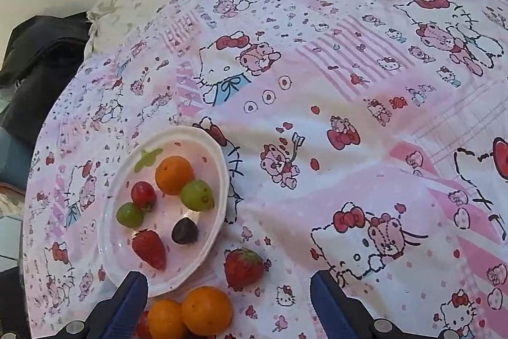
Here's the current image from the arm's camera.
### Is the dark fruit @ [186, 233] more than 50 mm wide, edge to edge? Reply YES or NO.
NO

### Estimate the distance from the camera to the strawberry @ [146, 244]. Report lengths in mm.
257 mm

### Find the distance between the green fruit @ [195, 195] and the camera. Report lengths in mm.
247 mm

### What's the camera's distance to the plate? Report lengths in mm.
286 mm

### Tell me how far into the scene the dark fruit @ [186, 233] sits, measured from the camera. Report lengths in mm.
249 mm

